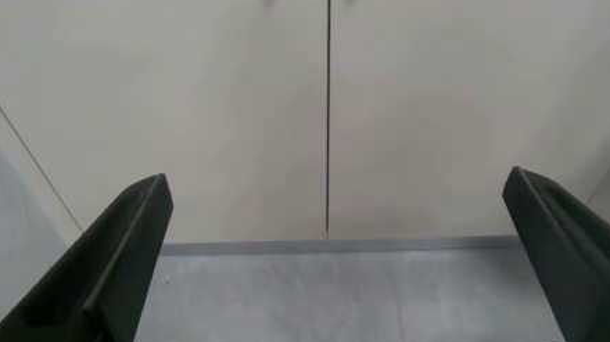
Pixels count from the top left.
From where the picture was taken, the spot at pixel (492,158) is about 613 millimeters away.
The spot at pixel (39,218) sits 634 millimeters from the camera.
The distance from the camera to the spot at pixel (309,169) is 614 millimeters.
The estimated depth of the spot at pixel (470,105) from the camera is 549 millimeters.
The camera is separated from the spot at pixel (394,197) by 661 millimeters.
